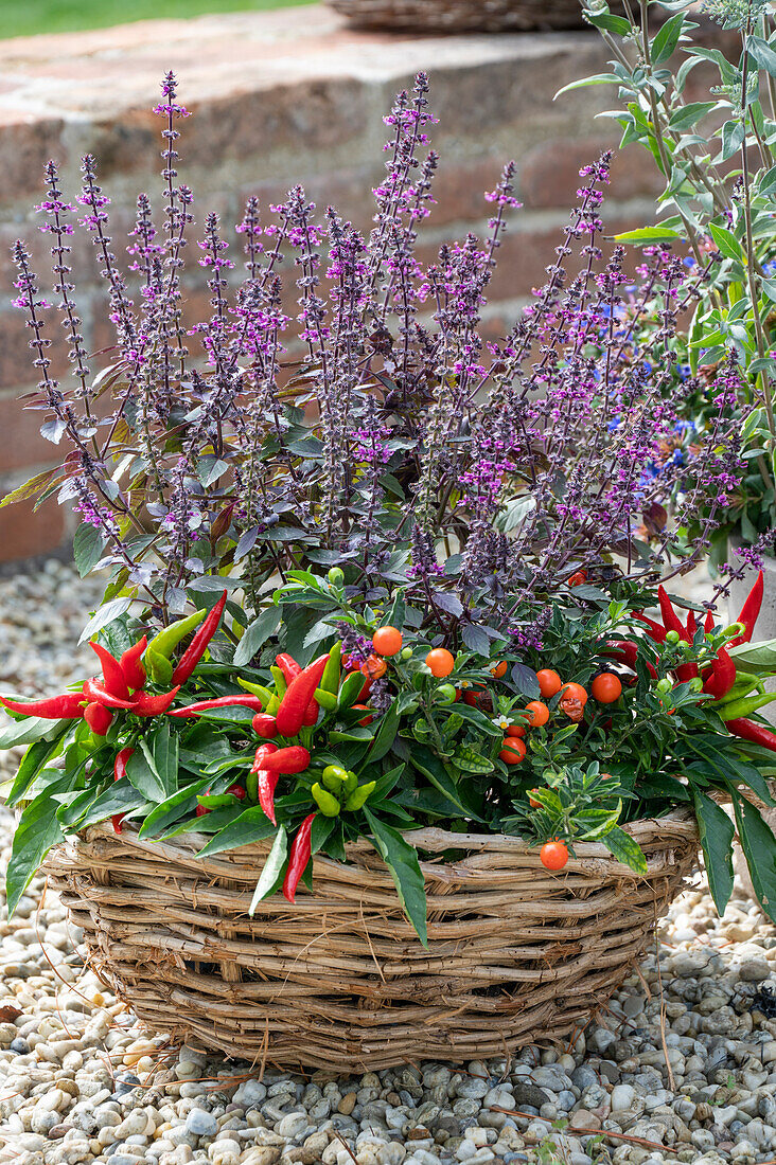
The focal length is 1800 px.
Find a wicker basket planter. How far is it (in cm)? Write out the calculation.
Location: (369, 945)
Edge pixels: (89, 945), (649, 935)
Apparent size = √((649 - 89)² + (945 - 935)²) = 560 px
True size ≈ 39.7 cm
Distance = focal length × true size / apparent size = 1800 × 39.7 / 560 = 127.6 cm
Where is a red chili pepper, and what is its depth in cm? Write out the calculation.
Location: (218, 703)
Edge pixels: (169, 713), (259, 699)
Apparent size = √((259 - 169)² + (713 - 699)²) = 91 px
True size ≈ 6.5 cm
Distance = focal length × true size / apparent size = 1800 × 6.5 / 91 = 128.6 cm
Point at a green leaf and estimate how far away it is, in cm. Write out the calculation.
Location: (402, 872)
Edge pixels: (368, 808), (427, 945)
Apparent size = √((427 - 368)² + (945 - 808)²) = 149 px
True size ≈ 9.9 cm
Distance = focal length × true size / apparent size = 1800 × 9.9 / 149 = 119.6 cm
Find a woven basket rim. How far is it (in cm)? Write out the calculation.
Location: (435, 841)
Edge pixels: (66, 841), (695, 837)
Apparent size = √((695 - 66)² + (841 - 837)²) = 629 px
True size ≈ 43.6 cm
Distance = focal length × true size / apparent size = 1800 × 43.6 / 629 = 124.8 cm
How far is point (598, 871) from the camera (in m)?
1.251
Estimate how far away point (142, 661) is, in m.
1.312
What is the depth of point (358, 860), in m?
1.229
